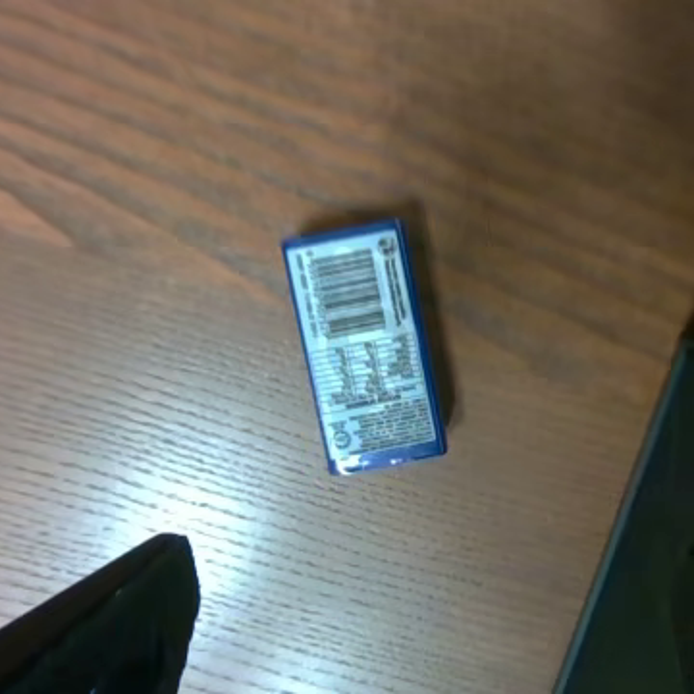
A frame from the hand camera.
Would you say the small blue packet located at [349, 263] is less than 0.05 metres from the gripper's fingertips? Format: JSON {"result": false}
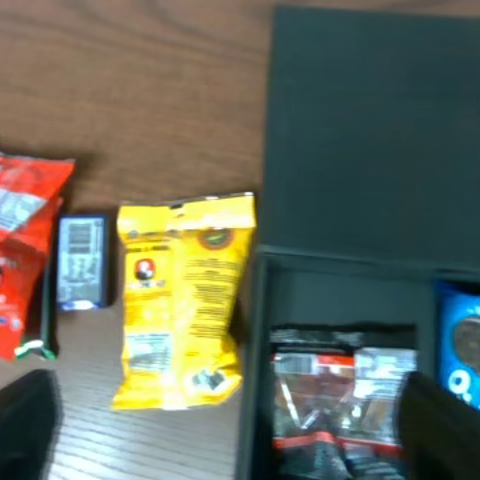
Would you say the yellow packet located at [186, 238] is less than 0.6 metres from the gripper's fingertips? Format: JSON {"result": true}
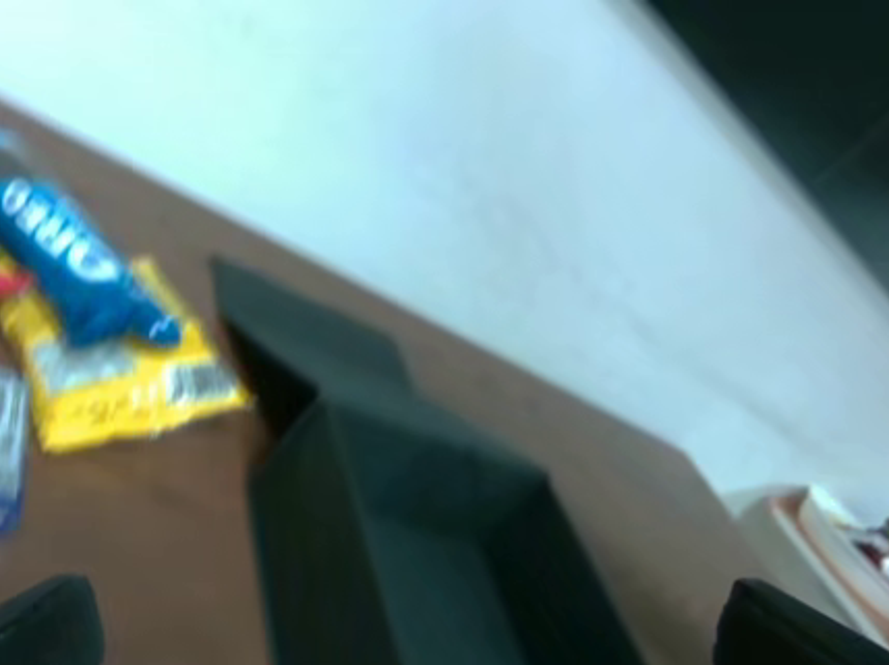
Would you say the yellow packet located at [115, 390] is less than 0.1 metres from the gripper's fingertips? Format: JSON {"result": false}
